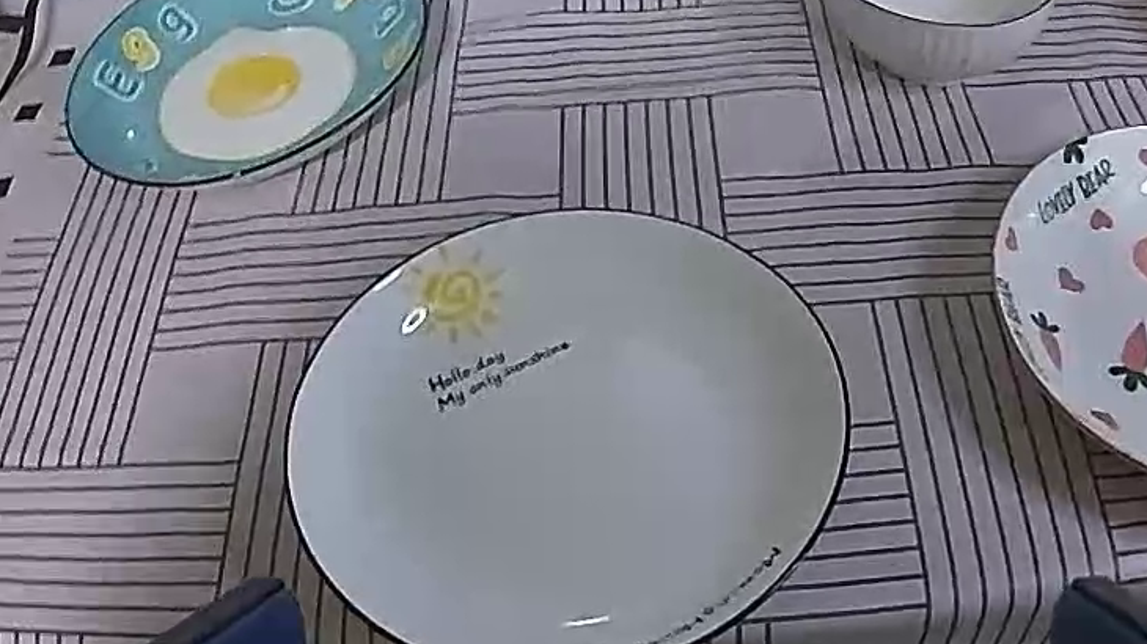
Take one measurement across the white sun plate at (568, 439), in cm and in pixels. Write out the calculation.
Actual size ~ 20.4 cm
Edge pixels: (286, 444), (847, 444)
Size in the image = 847 - 286 = 561 px
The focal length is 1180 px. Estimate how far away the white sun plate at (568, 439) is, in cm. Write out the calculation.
Distance from the camera = focal length * actual size / size in the image = 1180 * 20.4 / 561 = 42.9 cm
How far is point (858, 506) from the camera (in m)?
0.424
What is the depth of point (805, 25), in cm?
61.3
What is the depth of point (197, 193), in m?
0.554
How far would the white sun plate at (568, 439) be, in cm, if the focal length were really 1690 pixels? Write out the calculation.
Distance from the camera = focal length * actual size / size in the image = 1690 * 20.4 / 561 = 61.5 cm
